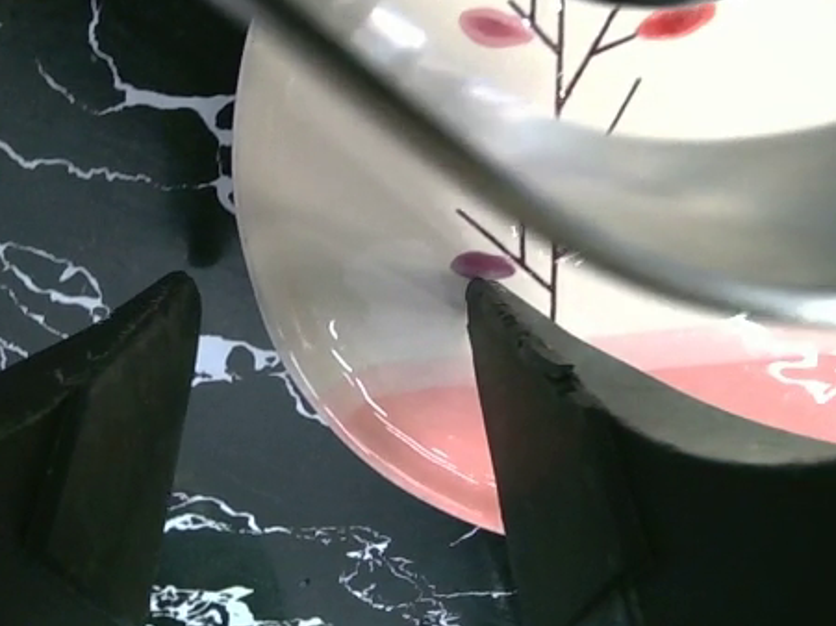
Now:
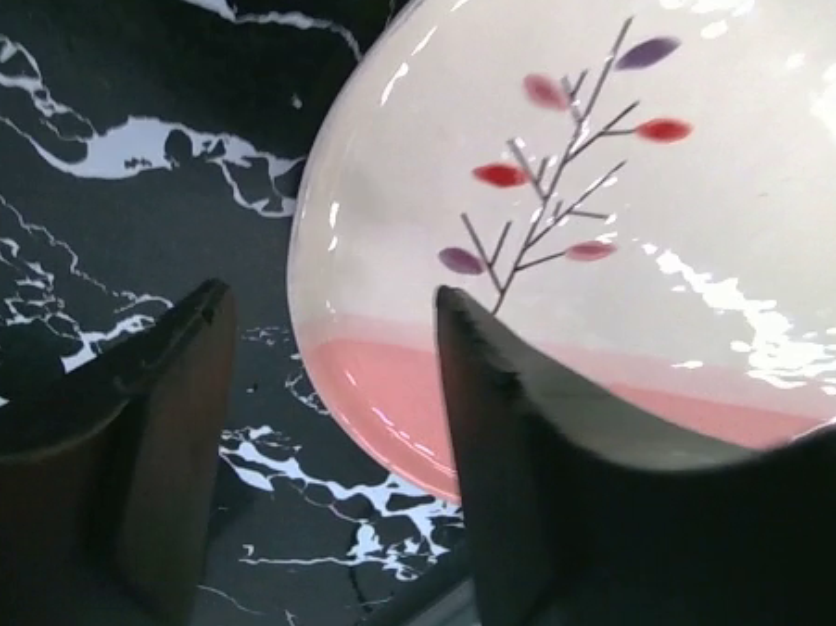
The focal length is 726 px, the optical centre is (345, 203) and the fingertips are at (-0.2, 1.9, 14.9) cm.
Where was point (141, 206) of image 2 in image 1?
[197, 415]
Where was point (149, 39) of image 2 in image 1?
[215, 264]
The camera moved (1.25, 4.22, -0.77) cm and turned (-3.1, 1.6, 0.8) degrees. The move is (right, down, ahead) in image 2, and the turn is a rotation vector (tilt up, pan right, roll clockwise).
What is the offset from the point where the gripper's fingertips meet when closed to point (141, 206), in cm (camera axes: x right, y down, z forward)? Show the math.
Same point in image 1: (197, 415)
Lens distortion: small
Corrected for the turn = (197, 415) rotated by (3.1, -1.6, -0.8) degrees = (181, 376)
Disparity in y = 376 - 206 = 170 px
Pixels from centre = 376 - 203 = 173 px
Depth = (focal length * move down - pixels from centre * move ahead) / disparity = (726 * 4.22 - 173 * (-0.77)) / 170 = (3063.72 - (-133.21)) / 170 = 3196.93 / 170 = 18.8 cm
Right of the camera = (x - centre x) * depth / focal length = (141 - 345) * 18.8 / 726 = -5.3 cm
Down from the camera = (y - centre y) * depth / focal length = (206 - 203) * 18.8 / 726 = 0.1 cm
Offset = (right, down, depth) - fingertips = (-5.3, 0.1, 18.8) - (-0.2, 1.9, 14.9) = (-5.1, -1.8, 3.9) cm
Would closing now pinch that exact spot? no
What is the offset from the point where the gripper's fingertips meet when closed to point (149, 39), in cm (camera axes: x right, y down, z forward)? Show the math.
Same point in image 1: (215, 264)
Lens distortion: small
Corrected for the turn = (215, 264) rotated by (3.1, -1.6, -0.8) degrees = (195, 227)
Disparity in y = 227 - 39 = 188 px
Pixels from centre = 227 - 203 = 24 px
Depth = (focal length * move down - pixels from centre * move ahead) / disparity = (726 * 4.22 - 24 * (-0.77)) / 188 = (3063.72 - (-18.48)) / 188 = 3082.2 / 188 = 16.4 cm
Right of the camera = (x - centre x) * depth / focal length = (149 - 345) * 16.4 / 726 = -4.4 cm
Down from the camera = (y - centre y) * depth / focal length = (39 - 203) * 16.4 / 726 = -3.7 cm
Offset = (right, down, depth) - fingertips = (-4.4, -3.7, 16.4) - (-0.2, 1.9, 14.9) = (-4.2, -5.6, 1.5) cm
Would closing now pinch that exact spot? no
